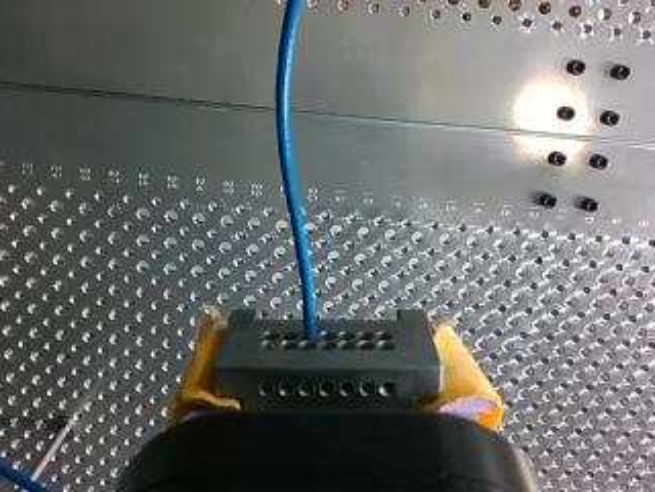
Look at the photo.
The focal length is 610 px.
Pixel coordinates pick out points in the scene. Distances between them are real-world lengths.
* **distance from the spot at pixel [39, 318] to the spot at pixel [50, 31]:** 206 mm
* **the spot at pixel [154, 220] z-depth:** 443 mm
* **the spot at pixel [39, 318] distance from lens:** 462 mm
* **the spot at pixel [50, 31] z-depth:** 405 mm
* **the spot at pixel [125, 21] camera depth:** 405 mm
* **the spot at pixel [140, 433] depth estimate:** 493 mm
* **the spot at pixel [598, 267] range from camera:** 460 mm
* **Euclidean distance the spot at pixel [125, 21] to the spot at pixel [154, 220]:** 133 mm
